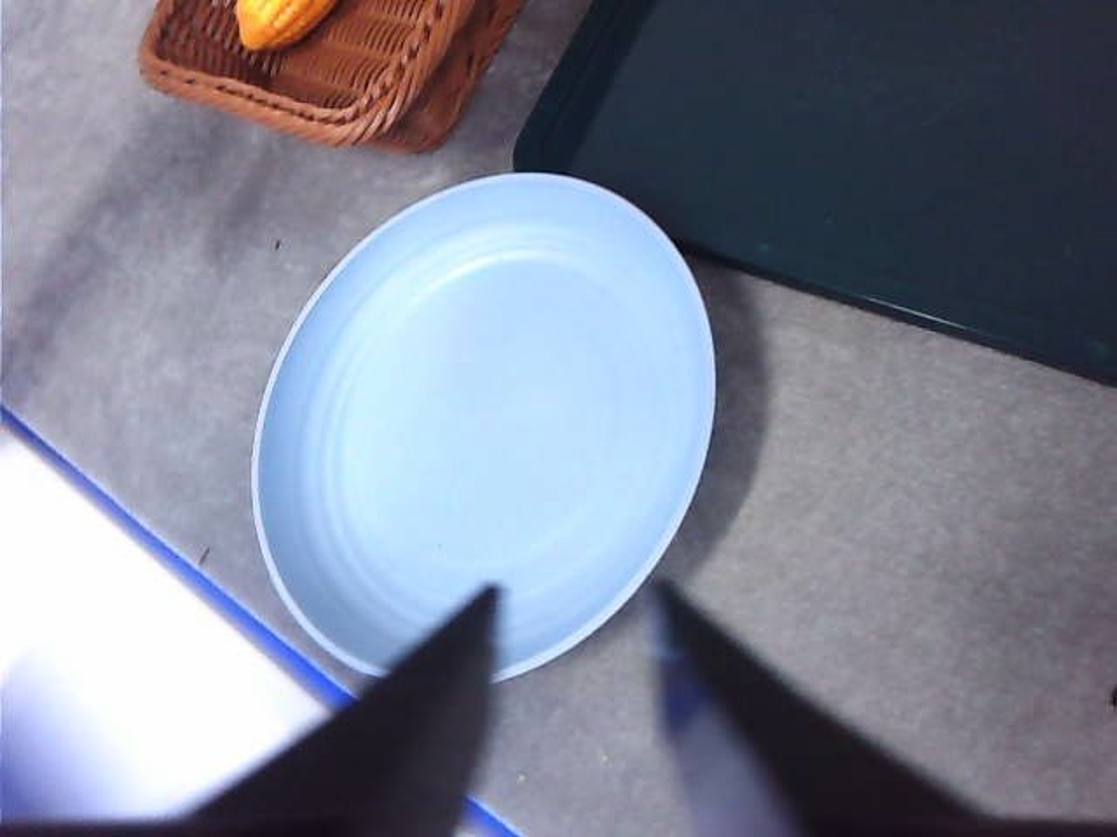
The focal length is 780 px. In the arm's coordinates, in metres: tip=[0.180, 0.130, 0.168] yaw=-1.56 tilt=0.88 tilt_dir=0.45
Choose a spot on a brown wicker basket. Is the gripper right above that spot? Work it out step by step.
Brown wicker basket: at (386, 74)
Going straight down, the gripper lands at: (784, 678)
Gap right in the picture ≈ -0.118 m
Gap up in the picture ≈ 0.222 m
Picture right, in the arm's axes = (cos(yaw), sin(yaw)) = (cos(-1.56), sin(-1.56)) = (0.011, -1.000)
Picture up, in the arm's axes = (-sin(yaw), cos(yaw)) = (1.000, 0.011)
Move = gap right * picture right + gap up * picture up = -0.118 * (0.011, -1.000) + 0.222 * (1.000, 0.011) = (0.221, 0.120) m
Goal = tip + move = (0.180, 0.130) + (0.221, 0.120) = (0.401, 0.250) m
Length of the move = sqrt(0.221^2 + 0.120^2) = 0.251 m
Lined up (within 0.02 m)? 0.251 >= 0.02, so no
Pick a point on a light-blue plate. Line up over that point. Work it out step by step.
Light-blue plate: at (486, 410)
Going straight down, the gripper lands at: (784, 678)
Gap right in the picture ≈ -0.109 m
Gap up in the picture ≈ 0.105 m
Picture right, in the arm's axes = (cos(yaw), sin(yaw)) = (cos(-1.56), sin(-1.56)) = (0.011, -1.000)
Picture up, in the arm's axes = (-sin(yaw), cos(yaw)) = (1.000, 0.011)
Move = gap right * picture right + gap up * picture up = -0.109 * (0.011, -1.000) + 0.105 * (1.000, 0.011) = (0.104, 0.110) m
Goal = tip + move = (0.180, 0.130) + (0.104, 0.110) = (0.284, 0.240) m
Length of the move = sqrt(0.104^2 + 0.110^2) = 0.151 m
Lined up before the move (within 0.02 m)? 0.151 >= 0.02, so no
